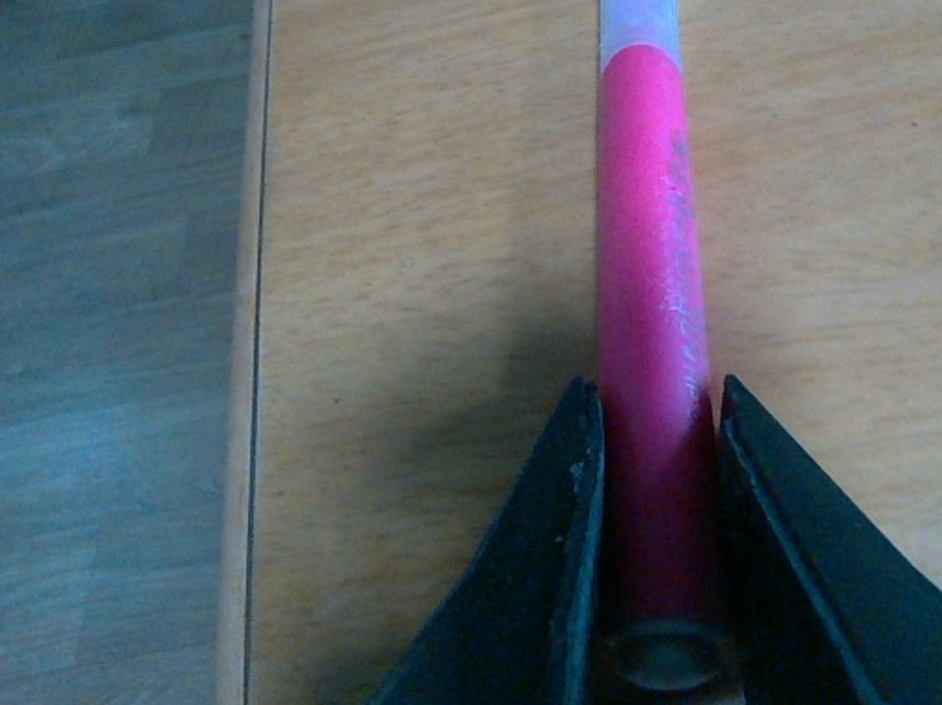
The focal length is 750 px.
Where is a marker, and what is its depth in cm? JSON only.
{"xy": [655, 377], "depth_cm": 9.6}
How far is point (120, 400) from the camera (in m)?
0.730
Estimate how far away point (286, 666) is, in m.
0.099
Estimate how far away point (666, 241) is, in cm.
10.8
